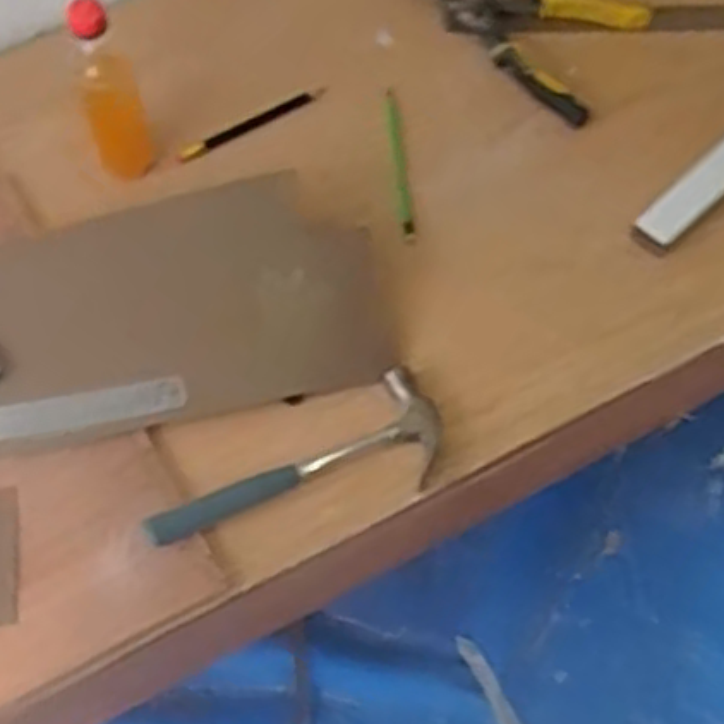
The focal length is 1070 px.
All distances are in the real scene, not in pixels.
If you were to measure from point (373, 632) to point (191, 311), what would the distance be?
61.9cm

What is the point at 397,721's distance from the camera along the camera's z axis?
4.352 feet

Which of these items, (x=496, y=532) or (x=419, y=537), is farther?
(x=496, y=532)

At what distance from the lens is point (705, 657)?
53.98 inches

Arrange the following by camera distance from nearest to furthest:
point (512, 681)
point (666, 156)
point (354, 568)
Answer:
point (354, 568), point (666, 156), point (512, 681)

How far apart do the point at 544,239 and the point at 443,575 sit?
614 millimetres

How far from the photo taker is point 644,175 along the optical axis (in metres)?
0.988

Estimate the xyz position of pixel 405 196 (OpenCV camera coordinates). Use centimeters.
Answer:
(3.7, -14.2, 98.3)

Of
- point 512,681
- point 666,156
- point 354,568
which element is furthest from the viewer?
point 512,681

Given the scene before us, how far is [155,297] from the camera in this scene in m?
0.924

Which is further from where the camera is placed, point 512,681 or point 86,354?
point 512,681

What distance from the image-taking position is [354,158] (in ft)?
3.257

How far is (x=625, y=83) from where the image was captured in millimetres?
1035

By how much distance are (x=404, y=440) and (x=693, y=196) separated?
13.47 inches

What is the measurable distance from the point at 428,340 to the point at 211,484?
0.222 m

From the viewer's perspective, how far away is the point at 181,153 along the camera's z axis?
100.8cm

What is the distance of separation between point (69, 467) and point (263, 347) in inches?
7.81

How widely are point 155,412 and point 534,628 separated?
29.22 inches

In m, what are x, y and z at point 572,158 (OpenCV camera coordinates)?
(0.186, -0.176, 1.004)

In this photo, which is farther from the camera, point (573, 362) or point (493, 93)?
point (493, 93)

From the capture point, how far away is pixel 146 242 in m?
0.917

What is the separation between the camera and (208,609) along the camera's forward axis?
805 millimetres

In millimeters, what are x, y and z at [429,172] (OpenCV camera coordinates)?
(59, -164, 995)
